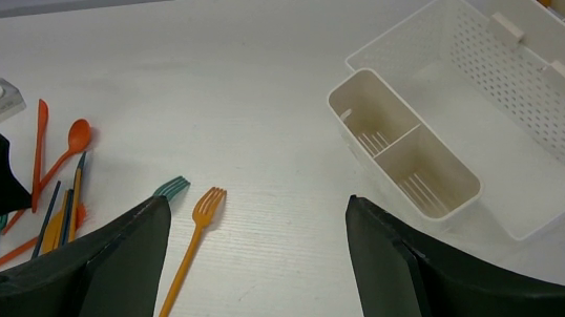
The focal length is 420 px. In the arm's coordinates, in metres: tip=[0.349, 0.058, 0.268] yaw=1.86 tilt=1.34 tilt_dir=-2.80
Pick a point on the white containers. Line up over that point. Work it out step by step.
White containers: pixel (496, 86)
Going straight down, the gripper lands at: (335, 300)
Gap right in the image ≈ 0.173 m
Gap up in the image ≈ 0.182 m
Image right, in the arm's axes = (cos(yaw), sin(yaw)) = (cos(1.86), sin(1.86)) = (-0.285, 0.958)
Image up, in the arm's axes = (-sin(yaw), cos(yaw)) = (-0.958, -0.285)
Move = gap right × image right + gap up × image up = 0.173 × (-0.285, 0.958) + 0.182 × (-0.958, -0.285) = (-0.224, 0.114) m
Target = tip + move = (0.349, 0.058) + (-0.224, 0.114) = (0.125, 0.172) m
Distance to move = √((-0.224)² + 0.114²) = 0.251 m
Lined up before the move (within 0.02 m)? 0.251 ≥ 0.02, so no
